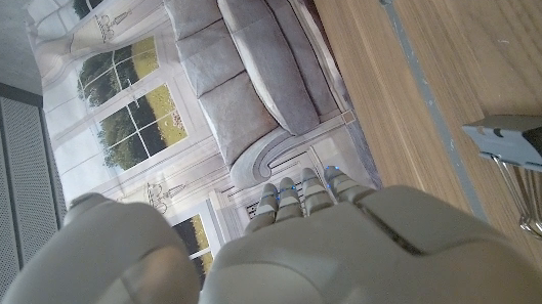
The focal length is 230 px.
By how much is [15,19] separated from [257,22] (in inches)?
47.14

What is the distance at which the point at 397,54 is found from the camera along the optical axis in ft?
1.09

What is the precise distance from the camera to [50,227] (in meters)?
1.20

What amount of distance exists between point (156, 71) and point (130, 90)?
9.5 cm

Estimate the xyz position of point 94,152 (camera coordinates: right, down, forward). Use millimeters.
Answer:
(-538, 0, 644)

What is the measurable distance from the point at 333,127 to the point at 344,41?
0.596 feet

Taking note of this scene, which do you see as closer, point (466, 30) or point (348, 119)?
point (466, 30)

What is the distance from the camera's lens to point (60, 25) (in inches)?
30.26

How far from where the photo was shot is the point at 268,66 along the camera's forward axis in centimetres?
61.5

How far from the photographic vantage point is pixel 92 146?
64.5 centimetres

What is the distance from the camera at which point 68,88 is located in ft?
2.27

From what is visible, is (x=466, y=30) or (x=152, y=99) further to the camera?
(x=152, y=99)

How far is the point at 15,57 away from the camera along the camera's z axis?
43.35 inches

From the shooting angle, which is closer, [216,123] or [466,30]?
[466,30]

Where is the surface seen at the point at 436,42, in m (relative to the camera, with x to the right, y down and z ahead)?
(0.168, -0.103, 0.256)

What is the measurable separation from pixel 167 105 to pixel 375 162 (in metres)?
0.56

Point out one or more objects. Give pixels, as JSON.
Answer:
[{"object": "small metal clip", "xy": [526, 153]}]

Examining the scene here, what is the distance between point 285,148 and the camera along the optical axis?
23.62 inches
